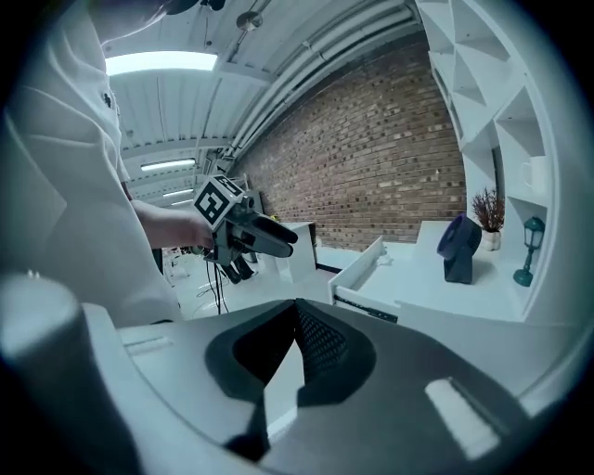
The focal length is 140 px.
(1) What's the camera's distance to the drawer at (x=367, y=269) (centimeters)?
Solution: about 71.1 centimeters
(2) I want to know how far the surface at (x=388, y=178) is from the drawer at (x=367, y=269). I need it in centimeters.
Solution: about 94.4 centimeters
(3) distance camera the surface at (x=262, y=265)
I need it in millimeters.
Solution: about 2520 millimeters
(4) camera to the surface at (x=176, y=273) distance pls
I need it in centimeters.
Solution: about 279.7 centimeters
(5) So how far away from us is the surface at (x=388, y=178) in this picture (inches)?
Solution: about 44.6 inches
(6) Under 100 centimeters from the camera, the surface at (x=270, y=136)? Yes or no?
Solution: no
